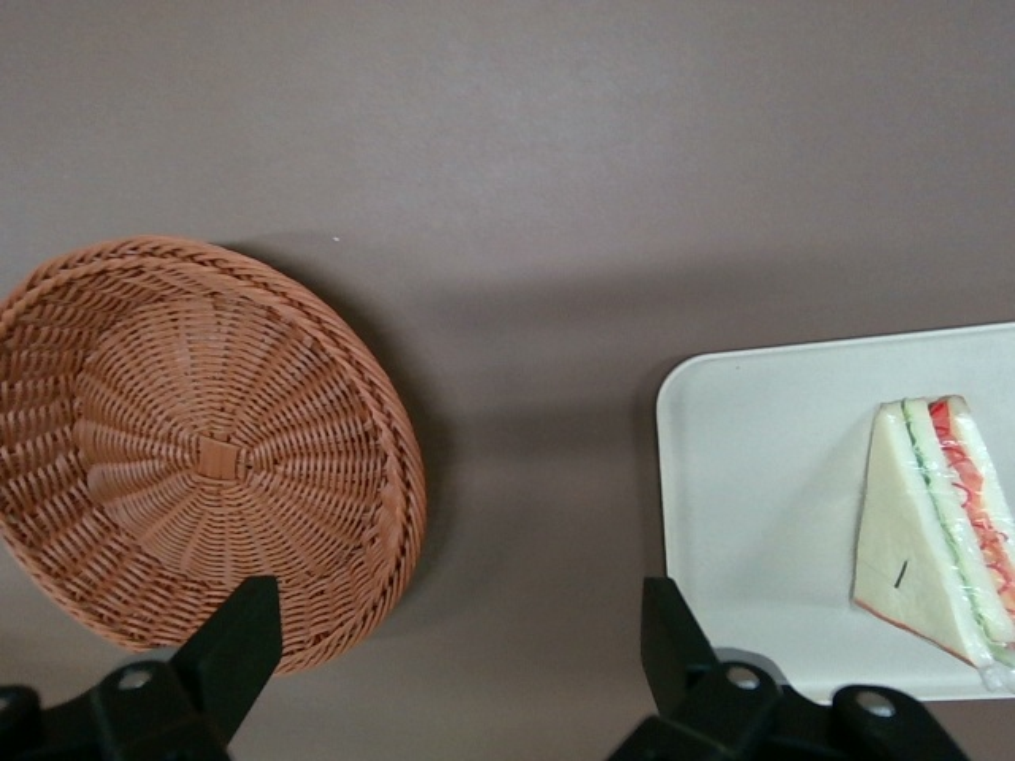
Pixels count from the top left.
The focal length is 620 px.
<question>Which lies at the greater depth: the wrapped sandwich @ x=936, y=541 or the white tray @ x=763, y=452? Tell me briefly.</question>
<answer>The white tray is farther.</answer>
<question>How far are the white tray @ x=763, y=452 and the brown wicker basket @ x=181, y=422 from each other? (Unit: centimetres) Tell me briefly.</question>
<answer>Around 38.0cm.</answer>
